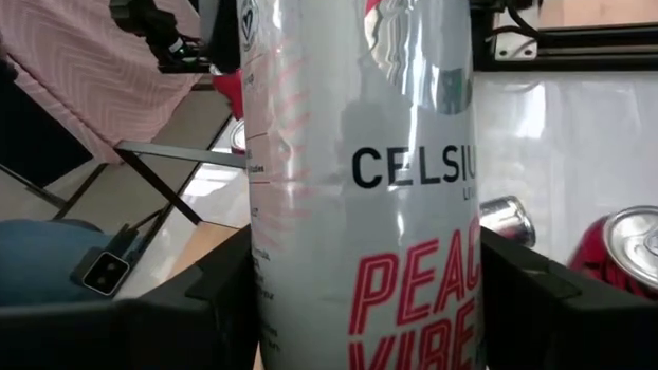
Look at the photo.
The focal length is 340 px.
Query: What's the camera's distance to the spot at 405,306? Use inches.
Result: roughly 2.7 inches
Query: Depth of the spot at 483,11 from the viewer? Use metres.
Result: roughly 0.438 metres
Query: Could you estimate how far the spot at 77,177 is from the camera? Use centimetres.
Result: roughly 199.1 centimetres
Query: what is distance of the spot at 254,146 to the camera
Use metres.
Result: roughly 0.078 metres
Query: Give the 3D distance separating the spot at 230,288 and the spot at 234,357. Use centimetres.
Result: roughly 1.7 centimetres
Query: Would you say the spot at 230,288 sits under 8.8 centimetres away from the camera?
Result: yes
